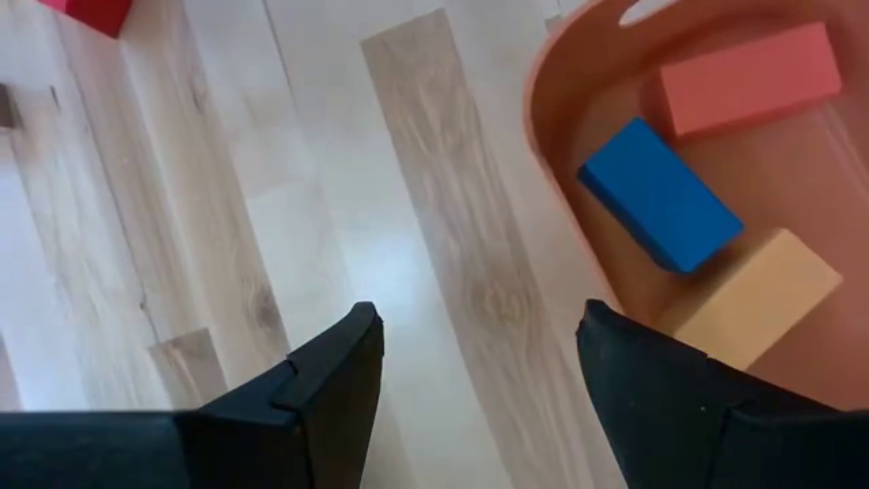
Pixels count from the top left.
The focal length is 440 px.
In this image, the depth of the salmon-red block is roughly 170 mm.
Measured across, the salmon-red block comes to 29 mm.
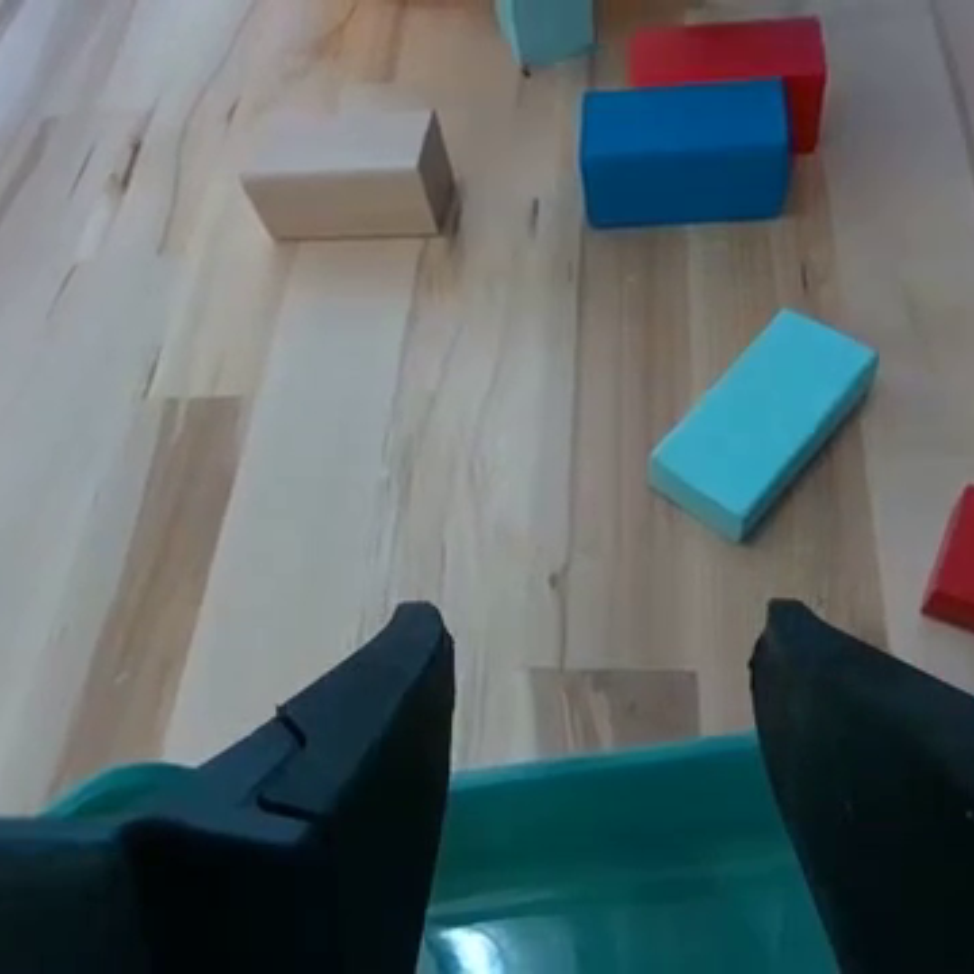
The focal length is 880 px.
In this image, the depth of the teal bar is roughly 219 mm.
Measured across, the pale wooden block located at (347, 177) comes to 40 mm.
